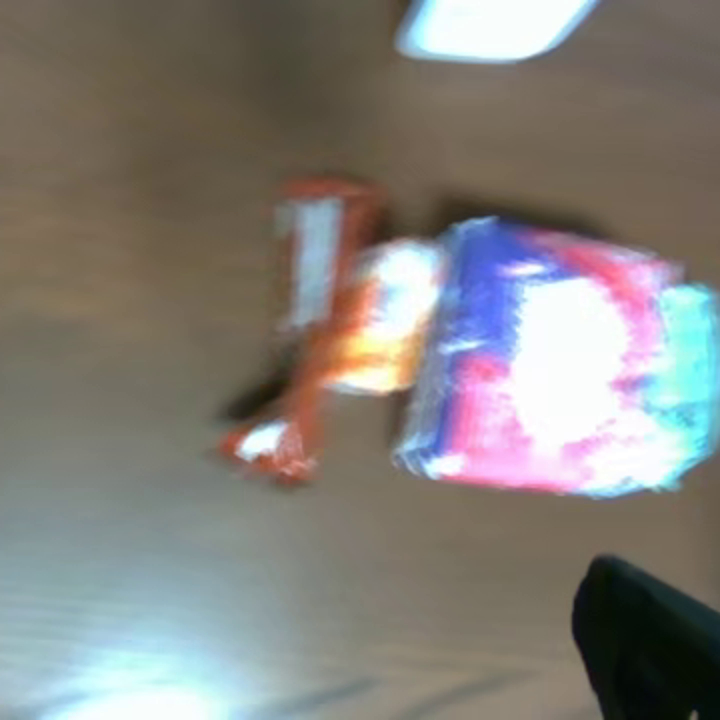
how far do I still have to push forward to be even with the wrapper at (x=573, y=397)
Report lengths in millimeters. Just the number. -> 215
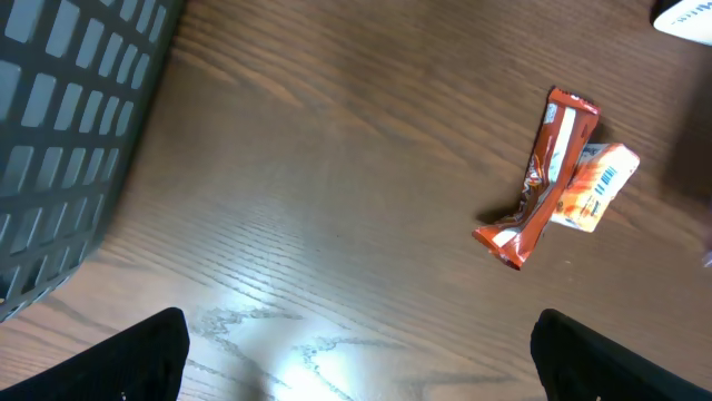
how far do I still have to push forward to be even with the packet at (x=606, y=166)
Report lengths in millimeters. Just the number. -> 208
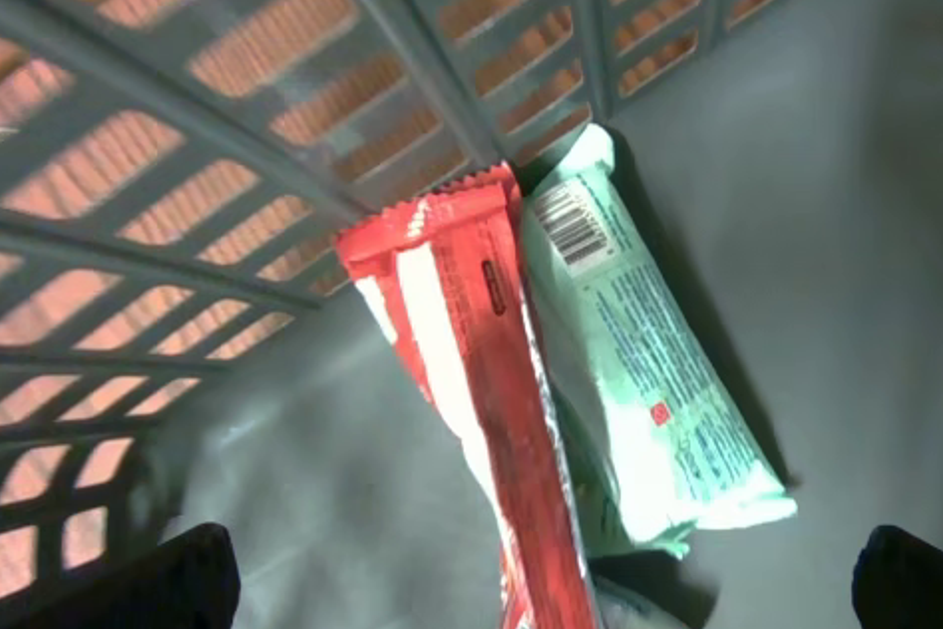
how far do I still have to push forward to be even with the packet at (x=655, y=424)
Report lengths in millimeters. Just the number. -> 77
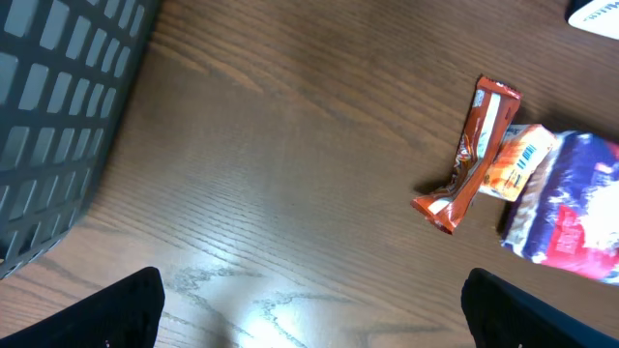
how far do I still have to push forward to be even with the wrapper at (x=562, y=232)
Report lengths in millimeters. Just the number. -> 173
